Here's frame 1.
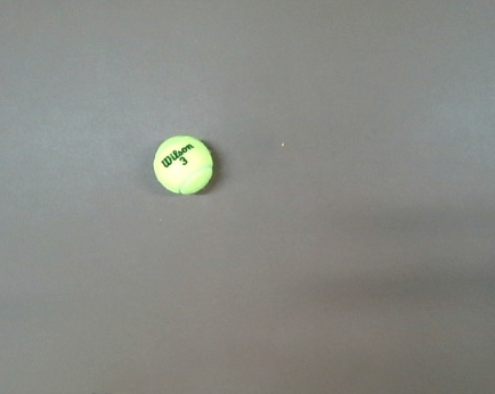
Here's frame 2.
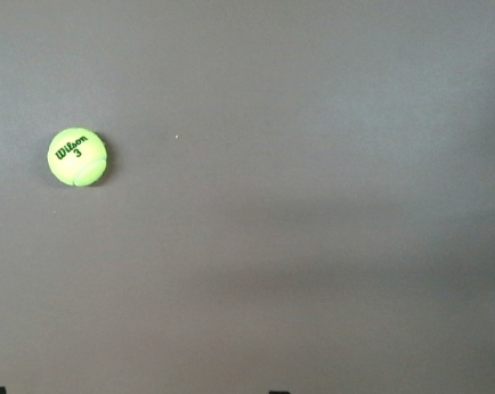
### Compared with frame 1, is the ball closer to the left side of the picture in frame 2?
yes

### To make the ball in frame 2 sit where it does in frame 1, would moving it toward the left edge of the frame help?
no

